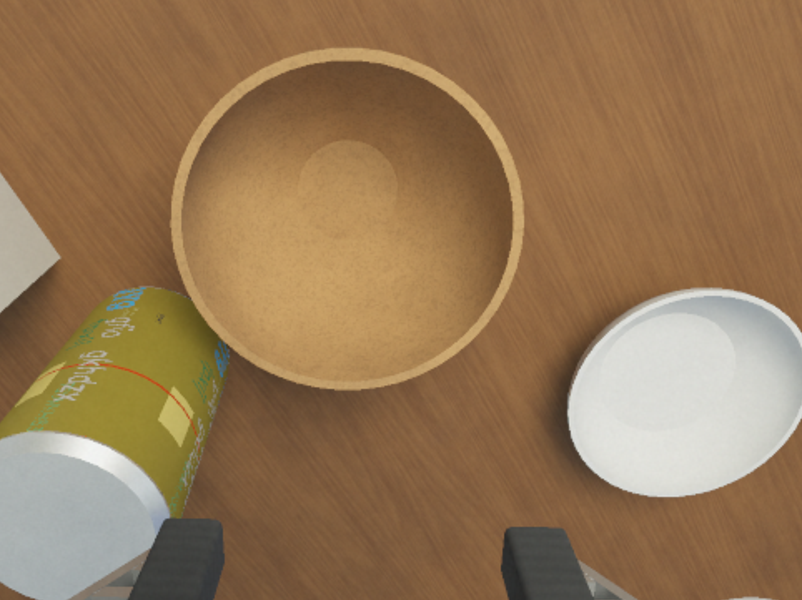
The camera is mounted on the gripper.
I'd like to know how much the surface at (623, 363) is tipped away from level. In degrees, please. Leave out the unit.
0
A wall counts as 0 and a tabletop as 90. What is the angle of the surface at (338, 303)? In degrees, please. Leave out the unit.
37
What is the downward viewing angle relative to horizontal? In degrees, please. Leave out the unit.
67
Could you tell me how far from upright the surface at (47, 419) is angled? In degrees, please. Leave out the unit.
0
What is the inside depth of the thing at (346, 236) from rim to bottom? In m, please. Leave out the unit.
0.061
